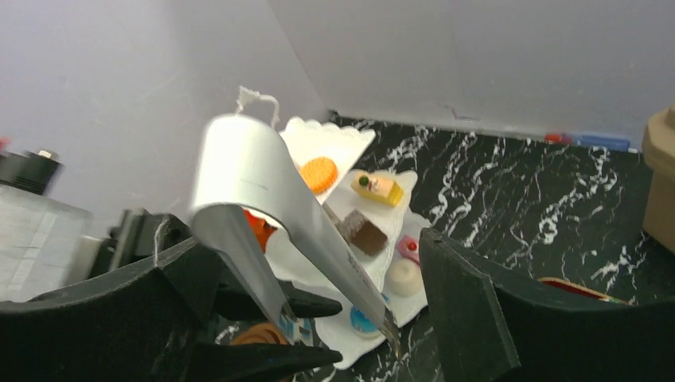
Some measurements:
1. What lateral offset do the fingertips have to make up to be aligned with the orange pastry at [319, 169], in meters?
Roughly 0.01 meters left.
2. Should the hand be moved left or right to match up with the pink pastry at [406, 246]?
For the pink pastry at [406, 246], it's right.
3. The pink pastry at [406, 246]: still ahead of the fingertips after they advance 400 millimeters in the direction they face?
no
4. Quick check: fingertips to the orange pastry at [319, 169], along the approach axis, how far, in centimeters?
Still 18 centimeters.
